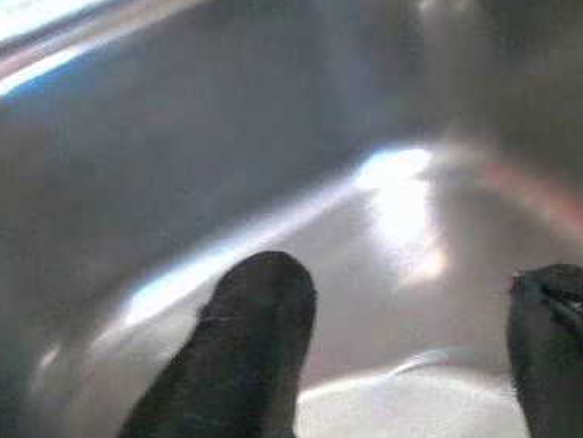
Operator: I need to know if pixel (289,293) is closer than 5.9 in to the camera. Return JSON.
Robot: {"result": true}
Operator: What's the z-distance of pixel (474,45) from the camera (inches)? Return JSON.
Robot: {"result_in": 13.7}
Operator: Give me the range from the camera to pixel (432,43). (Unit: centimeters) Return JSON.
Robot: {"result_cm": 35.6}
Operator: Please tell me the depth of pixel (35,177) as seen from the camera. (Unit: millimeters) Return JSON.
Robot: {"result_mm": 313}
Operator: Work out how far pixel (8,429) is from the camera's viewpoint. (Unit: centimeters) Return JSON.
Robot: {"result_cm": 28.0}
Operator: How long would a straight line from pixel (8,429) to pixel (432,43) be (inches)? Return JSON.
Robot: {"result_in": 11.1}
